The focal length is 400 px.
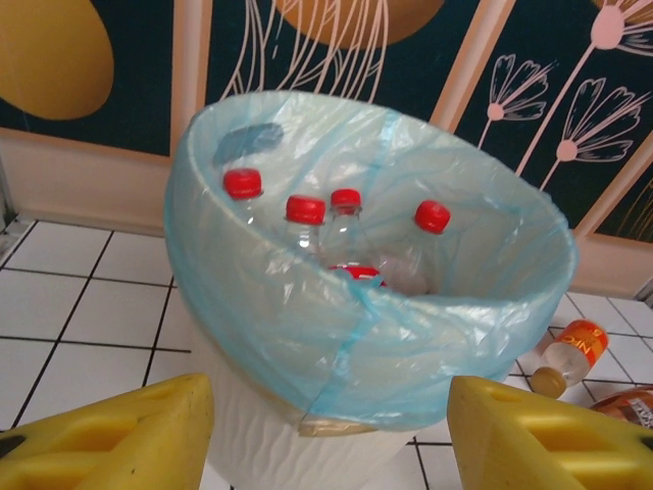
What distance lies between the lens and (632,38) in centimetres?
52.5

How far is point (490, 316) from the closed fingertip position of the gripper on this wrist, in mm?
112

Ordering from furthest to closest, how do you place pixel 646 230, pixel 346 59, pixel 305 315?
1. pixel 646 230
2. pixel 346 59
3. pixel 305 315

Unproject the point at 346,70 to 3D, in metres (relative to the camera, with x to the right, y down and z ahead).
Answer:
(0.028, -0.228, 0.519)

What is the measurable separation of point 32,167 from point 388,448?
593 mm

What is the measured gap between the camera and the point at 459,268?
349 millimetres

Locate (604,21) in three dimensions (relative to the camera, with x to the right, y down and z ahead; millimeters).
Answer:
(356, -286, 508)

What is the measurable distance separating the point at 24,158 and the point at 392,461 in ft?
2.01

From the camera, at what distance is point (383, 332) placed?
0.17m

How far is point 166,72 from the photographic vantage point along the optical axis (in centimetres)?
50.1

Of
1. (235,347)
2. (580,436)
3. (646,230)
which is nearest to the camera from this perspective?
(580,436)

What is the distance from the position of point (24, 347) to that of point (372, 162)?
410mm

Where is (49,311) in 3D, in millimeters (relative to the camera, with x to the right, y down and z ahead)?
(-317, 74, 461)

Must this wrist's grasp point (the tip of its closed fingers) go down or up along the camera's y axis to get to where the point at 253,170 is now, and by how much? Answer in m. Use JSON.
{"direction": "up", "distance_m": 0.098}

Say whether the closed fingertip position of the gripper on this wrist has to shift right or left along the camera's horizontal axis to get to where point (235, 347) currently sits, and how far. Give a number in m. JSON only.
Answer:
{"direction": "left", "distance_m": 0.049}

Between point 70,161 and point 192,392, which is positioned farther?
point 70,161

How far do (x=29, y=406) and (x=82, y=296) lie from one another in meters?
0.14

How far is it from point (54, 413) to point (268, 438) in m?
0.24

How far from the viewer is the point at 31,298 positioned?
0.47 metres

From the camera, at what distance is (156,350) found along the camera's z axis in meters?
0.46

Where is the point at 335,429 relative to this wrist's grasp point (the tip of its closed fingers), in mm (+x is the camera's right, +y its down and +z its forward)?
(5, 70, 136)

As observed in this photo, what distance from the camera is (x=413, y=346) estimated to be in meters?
0.18

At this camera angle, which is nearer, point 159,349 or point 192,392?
point 192,392

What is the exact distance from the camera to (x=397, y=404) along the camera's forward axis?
0.20 metres

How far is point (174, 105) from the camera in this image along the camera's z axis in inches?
20.75

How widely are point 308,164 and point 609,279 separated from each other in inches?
29.83
